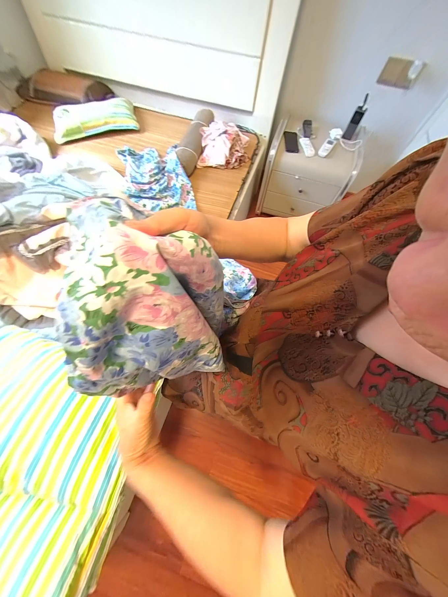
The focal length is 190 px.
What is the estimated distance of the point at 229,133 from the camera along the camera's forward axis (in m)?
1.07

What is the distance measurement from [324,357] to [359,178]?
1.50 metres

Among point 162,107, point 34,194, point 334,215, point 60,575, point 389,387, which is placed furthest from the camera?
point 162,107

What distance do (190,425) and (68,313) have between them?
983 millimetres

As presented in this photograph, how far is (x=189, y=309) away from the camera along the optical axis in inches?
8.66

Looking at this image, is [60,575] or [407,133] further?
[407,133]

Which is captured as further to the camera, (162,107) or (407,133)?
(162,107)

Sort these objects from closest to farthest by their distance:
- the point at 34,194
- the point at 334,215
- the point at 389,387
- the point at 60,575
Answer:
1. the point at 389,387
2. the point at 334,215
3. the point at 60,575
4. the point at 34,194

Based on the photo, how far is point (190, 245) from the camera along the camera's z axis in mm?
200

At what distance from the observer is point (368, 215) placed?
0.22 metres

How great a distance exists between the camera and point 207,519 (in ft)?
0.78

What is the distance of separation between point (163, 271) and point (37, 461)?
544 mm

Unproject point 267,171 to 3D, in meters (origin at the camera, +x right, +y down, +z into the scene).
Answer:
(0.275, -0.793, 1.199)

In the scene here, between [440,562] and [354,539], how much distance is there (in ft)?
0.20

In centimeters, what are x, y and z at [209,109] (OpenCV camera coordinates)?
(-9.0, -118.9, 120.5)

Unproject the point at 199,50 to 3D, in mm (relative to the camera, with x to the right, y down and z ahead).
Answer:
(-156, -1550, 1198)

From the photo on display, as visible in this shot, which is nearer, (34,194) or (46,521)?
(46,521)

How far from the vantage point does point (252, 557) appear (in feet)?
0.69

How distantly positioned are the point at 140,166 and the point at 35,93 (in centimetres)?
98.5

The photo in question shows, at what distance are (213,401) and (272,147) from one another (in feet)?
4.40

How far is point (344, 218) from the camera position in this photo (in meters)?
0.27

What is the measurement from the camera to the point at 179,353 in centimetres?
25.1

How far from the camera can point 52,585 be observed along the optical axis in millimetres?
351
